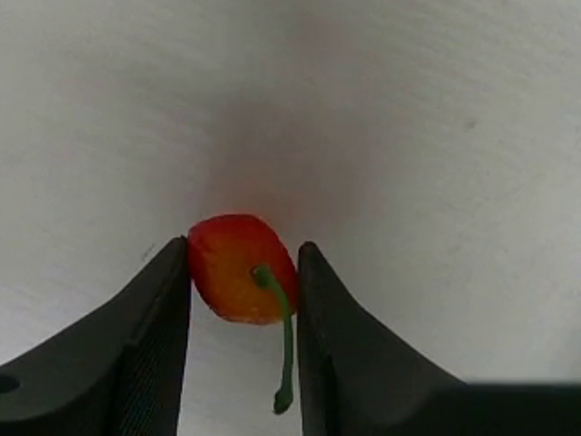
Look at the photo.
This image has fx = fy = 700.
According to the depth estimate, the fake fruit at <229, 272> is 137 mm from the camera.
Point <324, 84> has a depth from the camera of 131 mm.
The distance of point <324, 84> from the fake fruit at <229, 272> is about 41 mm.
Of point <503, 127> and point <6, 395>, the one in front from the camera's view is point <6, 395>.
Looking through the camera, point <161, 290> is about 112 mm away.
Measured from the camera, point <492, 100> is 129 mm away.
